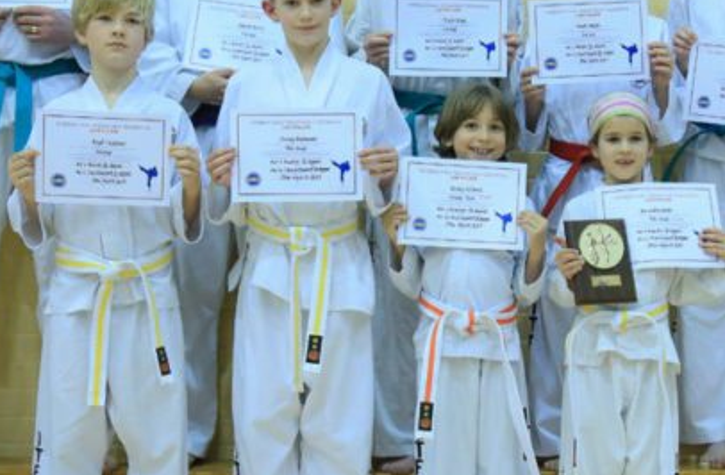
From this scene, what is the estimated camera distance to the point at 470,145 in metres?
4.27

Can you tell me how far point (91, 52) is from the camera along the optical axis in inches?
168

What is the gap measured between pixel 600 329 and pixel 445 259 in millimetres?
535

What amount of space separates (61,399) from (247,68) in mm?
1203

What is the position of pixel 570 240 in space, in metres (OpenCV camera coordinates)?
(0.65, 0.01, 4.15)

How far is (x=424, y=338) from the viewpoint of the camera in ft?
13.9

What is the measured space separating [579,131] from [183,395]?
1.65 metres

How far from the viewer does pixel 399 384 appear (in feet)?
15.6

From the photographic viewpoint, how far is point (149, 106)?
4240 millimetres

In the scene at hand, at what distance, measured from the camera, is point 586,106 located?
15.4ft

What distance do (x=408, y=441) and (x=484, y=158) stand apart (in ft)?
3.54

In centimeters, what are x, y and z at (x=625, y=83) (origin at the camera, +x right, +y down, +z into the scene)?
(93, -54, 466)

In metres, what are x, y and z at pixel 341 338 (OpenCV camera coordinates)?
(-0.06, 0.32, 4.20)

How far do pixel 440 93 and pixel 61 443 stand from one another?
1.75 metres

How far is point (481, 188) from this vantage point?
4161 mm

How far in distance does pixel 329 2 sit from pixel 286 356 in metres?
1.13

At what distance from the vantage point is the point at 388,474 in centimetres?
460

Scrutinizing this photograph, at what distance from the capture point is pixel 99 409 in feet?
13.7
